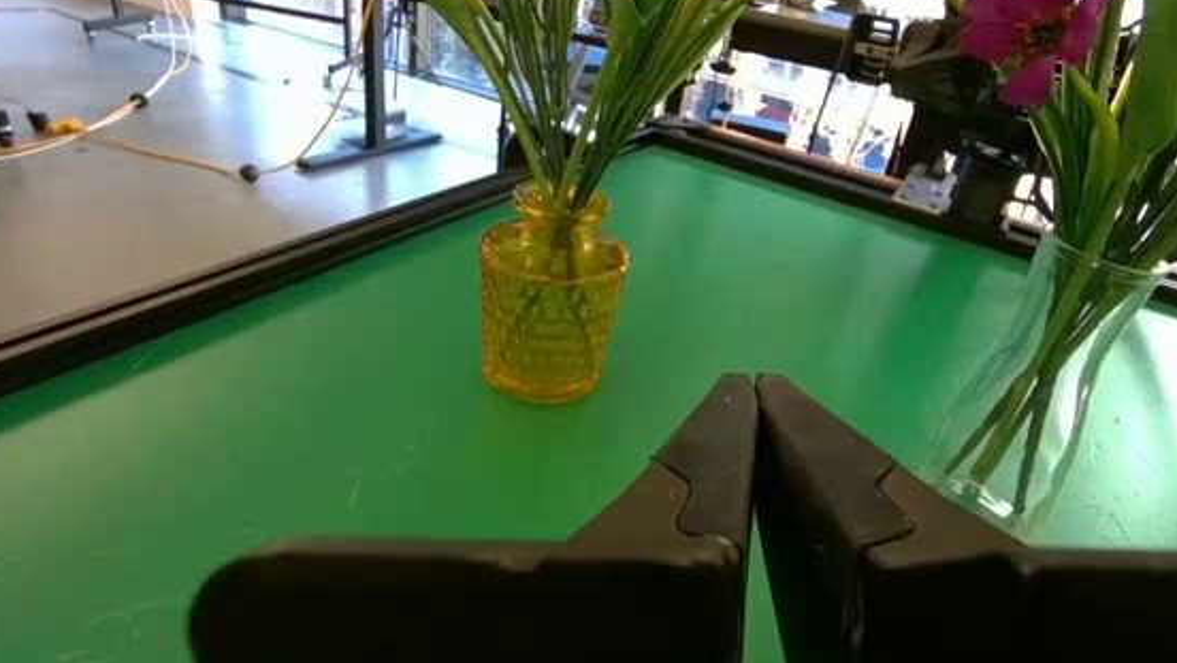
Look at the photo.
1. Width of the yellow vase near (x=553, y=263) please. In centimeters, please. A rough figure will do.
About 6 centimeters
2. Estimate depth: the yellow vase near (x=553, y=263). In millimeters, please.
About 316 millimeters
